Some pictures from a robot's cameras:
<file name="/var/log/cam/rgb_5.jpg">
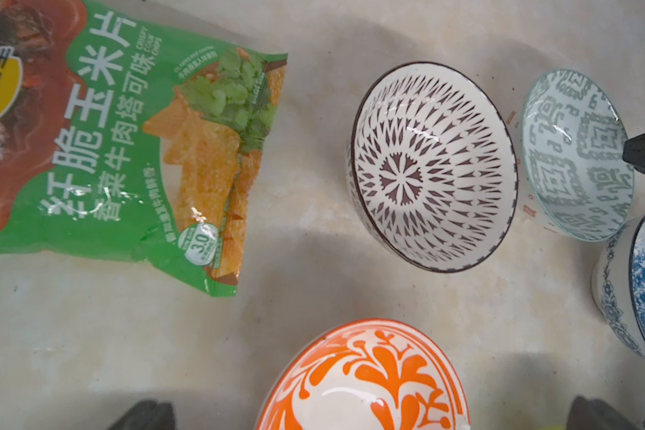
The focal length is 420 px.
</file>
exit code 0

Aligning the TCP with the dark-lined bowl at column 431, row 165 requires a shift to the right.
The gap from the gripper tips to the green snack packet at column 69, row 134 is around 0.16 meters.
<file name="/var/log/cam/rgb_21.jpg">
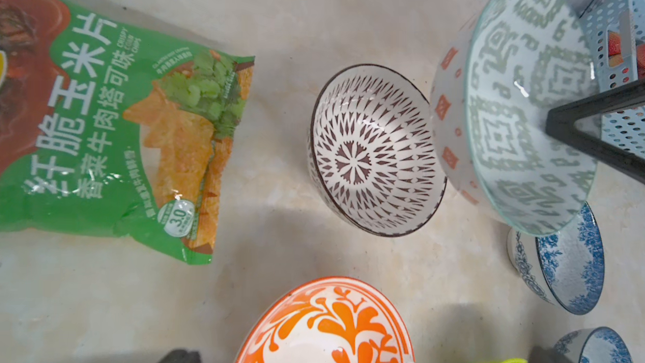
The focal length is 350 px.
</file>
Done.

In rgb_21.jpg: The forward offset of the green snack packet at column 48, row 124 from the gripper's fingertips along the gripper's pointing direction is 0.09 meters.
